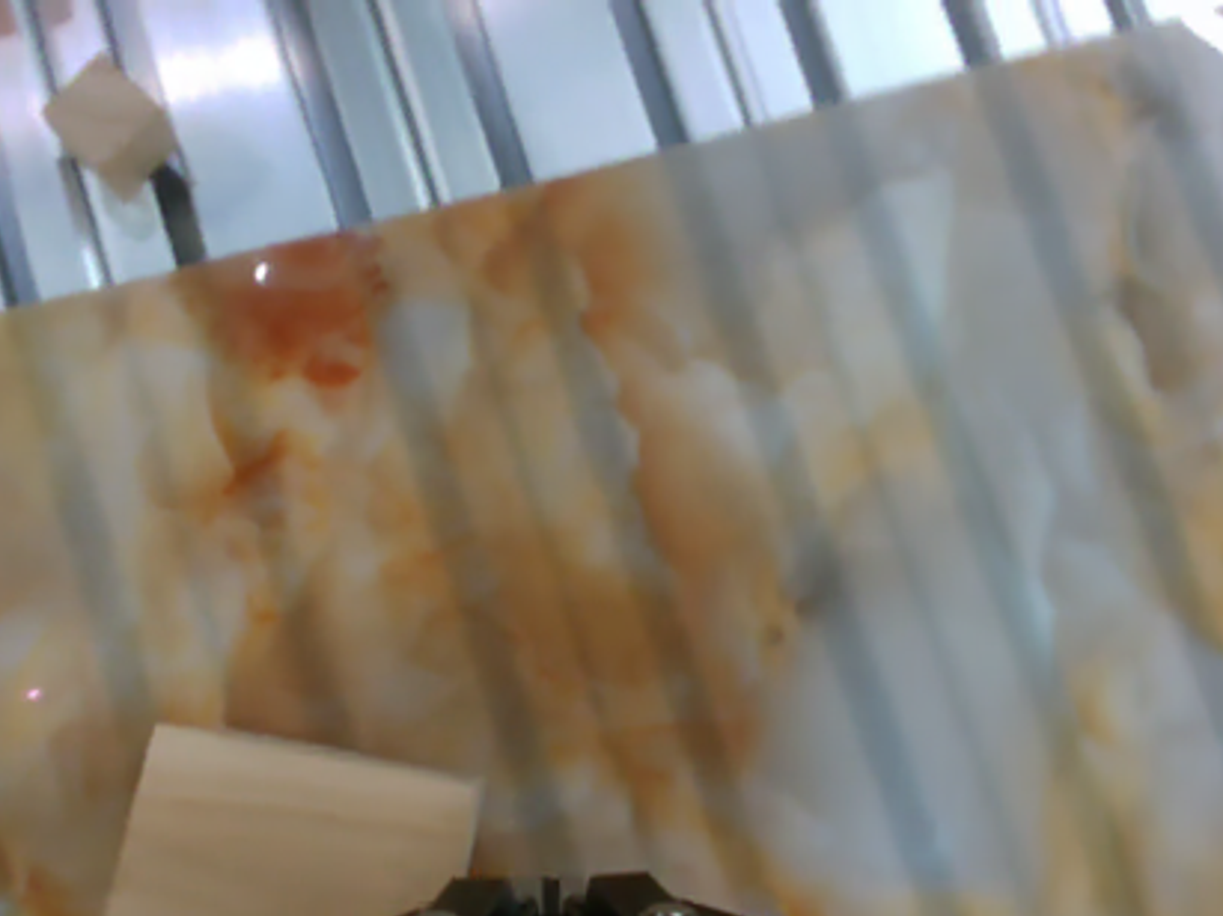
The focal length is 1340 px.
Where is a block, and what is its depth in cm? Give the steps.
Position in the image: (105, 117)
Edges: (80, 159), (145, 94)
Apparent size = sqrt((145 - 80)^2 + (159 - 94)^2) = 92 px
Physical size: about 2.1 cm
Distance = focal length * physical size / apparent size = 1340 * 2.1 / 92 = 30.6 cm
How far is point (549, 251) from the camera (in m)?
0.324
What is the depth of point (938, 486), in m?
0.320
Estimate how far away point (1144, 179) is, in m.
0.333
